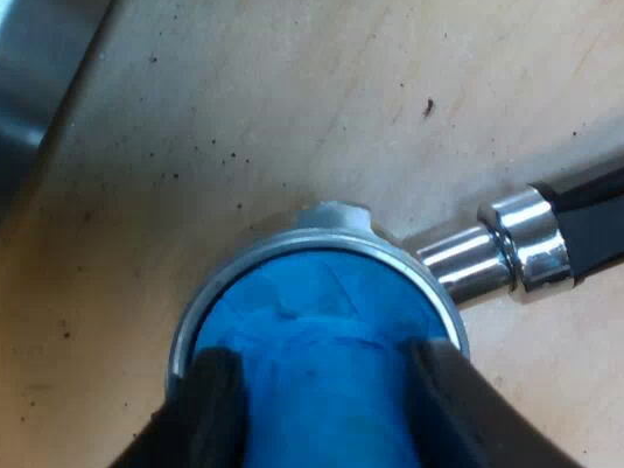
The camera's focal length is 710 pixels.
what is distance of the surface at (614, 327) to the camera
Measure in millimetres. Number only. Answer: 183
Estimate the camera's range to the surface at (471, 51). Measure in millimetres. Number only. Answer: 180
By what amount is the surface at (46, 142) deeper than the surface at (325, 323), in millimetres? Number only. Answer: 54
